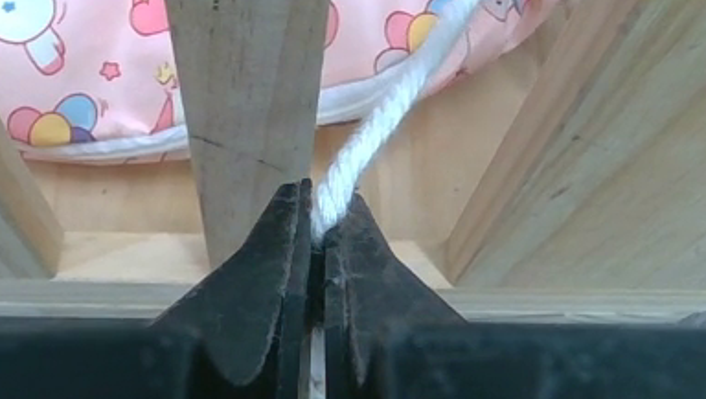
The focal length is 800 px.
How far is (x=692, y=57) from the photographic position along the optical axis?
136 mm

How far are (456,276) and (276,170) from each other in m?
0.094

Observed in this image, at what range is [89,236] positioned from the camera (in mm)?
245

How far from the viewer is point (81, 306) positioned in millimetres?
262

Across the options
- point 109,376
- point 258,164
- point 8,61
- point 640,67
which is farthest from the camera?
point 8,61

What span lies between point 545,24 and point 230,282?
0.207m

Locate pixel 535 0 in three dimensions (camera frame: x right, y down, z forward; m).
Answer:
(0.061, -0.067, 0.263)

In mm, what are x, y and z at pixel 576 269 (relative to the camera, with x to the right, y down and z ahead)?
(65, 20, 238)

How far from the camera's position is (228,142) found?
160 millimetres

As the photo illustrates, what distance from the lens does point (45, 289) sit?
0.805 feet

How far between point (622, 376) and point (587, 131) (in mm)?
133

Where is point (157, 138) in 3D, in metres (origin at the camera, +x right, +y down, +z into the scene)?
(-0.064, -0.020, 0.257)

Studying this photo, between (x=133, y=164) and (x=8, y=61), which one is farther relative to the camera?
(x=133, y=164)

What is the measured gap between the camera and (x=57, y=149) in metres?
0.251

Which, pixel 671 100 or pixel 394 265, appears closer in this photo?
pixel 394 265

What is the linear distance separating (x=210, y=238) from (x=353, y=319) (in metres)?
0.128

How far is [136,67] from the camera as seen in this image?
255mm

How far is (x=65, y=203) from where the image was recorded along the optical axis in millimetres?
256

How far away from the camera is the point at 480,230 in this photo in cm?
21.8

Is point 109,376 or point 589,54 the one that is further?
point 589,54

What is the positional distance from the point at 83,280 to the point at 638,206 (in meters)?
0.158

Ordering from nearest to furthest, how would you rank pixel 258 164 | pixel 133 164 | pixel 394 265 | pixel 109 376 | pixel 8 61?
pixel 109 376 < pixel 394 265 < pixel 258 164 < pixel 8 61 < pixel 133 164

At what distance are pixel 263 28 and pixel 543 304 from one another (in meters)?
0.173
